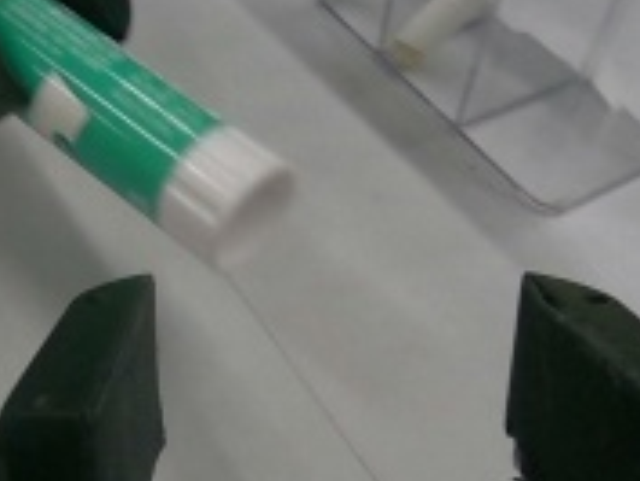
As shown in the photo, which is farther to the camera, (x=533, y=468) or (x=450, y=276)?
(x=450, y=276)

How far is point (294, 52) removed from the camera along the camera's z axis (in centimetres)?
27.6

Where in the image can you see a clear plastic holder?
(565,23)

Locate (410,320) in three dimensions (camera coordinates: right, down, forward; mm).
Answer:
(23, 21, 207)

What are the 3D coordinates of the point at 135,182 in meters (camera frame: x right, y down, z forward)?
(-0.035, -0.011, 0.148)

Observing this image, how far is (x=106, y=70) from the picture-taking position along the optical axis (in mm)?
152

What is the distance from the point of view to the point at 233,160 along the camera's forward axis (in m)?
0.14

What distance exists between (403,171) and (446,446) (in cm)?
9.1

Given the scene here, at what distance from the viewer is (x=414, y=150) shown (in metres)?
0.25

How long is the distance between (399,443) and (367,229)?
6.6 centimetres

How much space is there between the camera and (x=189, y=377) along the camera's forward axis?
0.620 feet

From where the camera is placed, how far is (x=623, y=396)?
76mm

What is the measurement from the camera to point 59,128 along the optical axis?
0.15 m

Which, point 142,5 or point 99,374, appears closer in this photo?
point 99,374

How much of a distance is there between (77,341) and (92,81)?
8.2cm

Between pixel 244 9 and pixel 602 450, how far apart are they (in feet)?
0.79

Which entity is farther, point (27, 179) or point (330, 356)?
point (27, 179)

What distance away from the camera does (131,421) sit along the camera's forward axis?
0.269 feet
